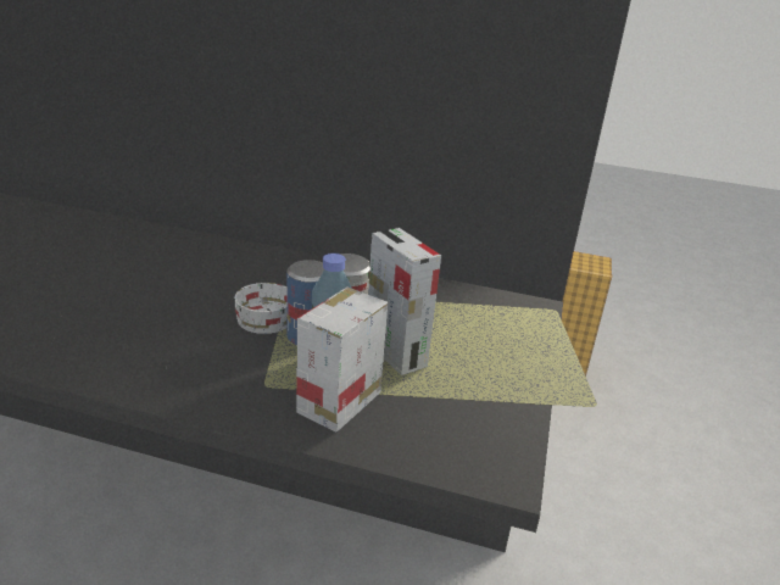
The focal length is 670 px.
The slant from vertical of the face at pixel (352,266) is 89°.
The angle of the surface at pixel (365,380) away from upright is 0°.
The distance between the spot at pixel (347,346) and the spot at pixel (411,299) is 0.146 m.
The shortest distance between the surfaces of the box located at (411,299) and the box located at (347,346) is 0.053 m.
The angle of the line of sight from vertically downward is 61°.
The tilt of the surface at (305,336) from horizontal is 90°.
